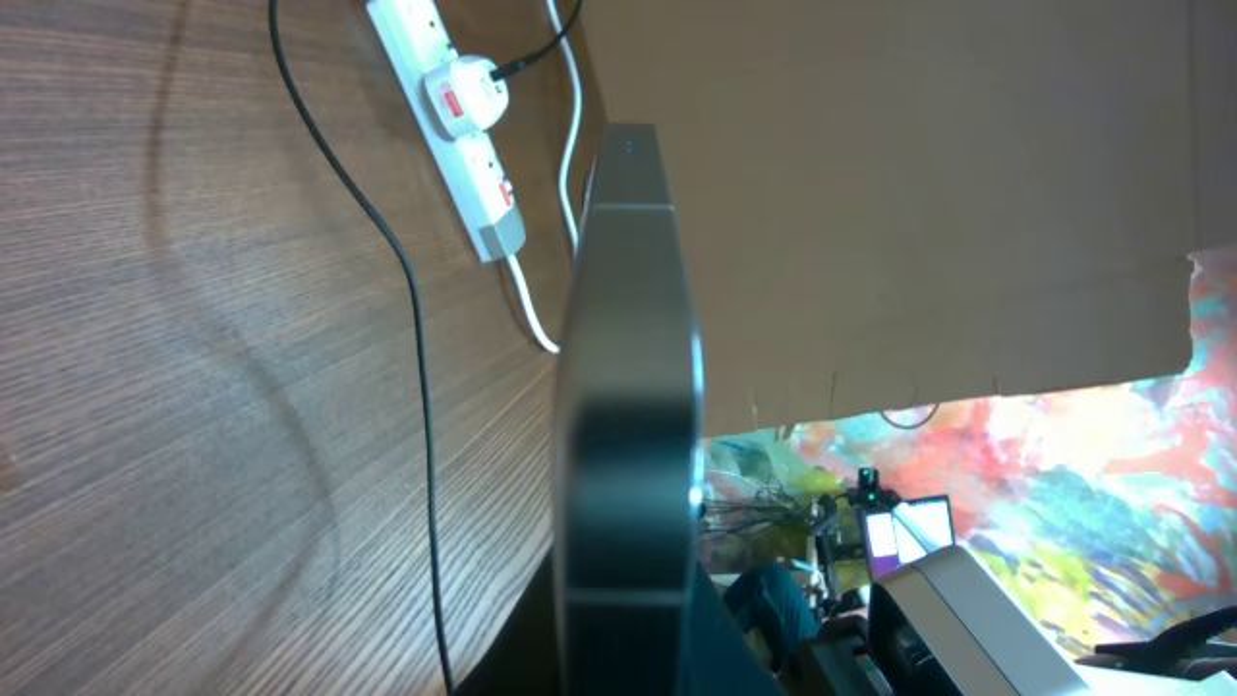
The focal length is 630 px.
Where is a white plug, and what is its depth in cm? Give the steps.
Position in the image: (470, 99)
Endpoints: (435, 110), (498, 81)
Size in the image = √((498 − 435)² + (110 − 81)²) = 69 px
True size ≈ 5.1 cm
Depth = focal length × true size / size in the image = 630 × 5.1 / 69 = 46.6 cm
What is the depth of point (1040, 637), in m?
0.130
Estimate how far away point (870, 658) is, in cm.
17.9
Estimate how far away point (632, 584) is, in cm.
5.3
